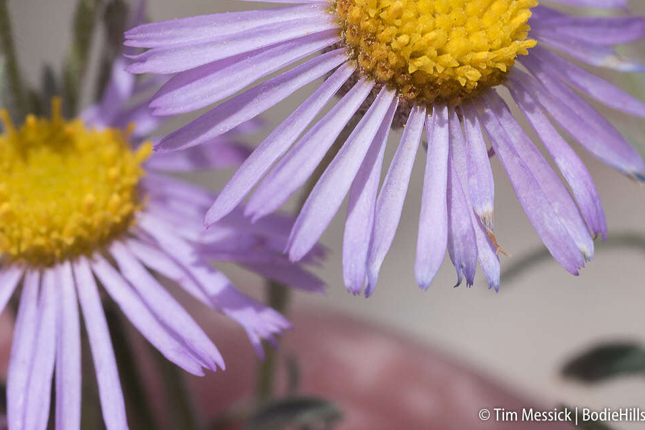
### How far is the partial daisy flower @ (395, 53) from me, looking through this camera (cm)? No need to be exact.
Roughly 9 cm.

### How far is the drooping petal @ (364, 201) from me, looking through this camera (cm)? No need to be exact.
Roughly 8 cm.

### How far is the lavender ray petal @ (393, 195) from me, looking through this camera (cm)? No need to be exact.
Roughly 8 cm.

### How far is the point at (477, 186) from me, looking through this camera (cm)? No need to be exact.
Roughly 8 cm.

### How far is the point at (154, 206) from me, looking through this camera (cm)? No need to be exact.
Roughly 9 cm.

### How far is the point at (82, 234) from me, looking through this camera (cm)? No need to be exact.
Roughly 9 cm.

